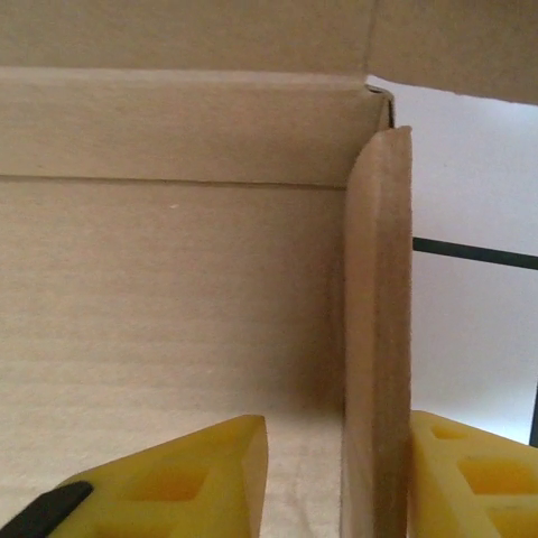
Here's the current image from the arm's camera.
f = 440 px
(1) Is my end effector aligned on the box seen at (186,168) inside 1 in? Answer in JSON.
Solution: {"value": false}
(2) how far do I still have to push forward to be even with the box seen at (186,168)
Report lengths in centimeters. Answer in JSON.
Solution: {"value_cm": 5.4}
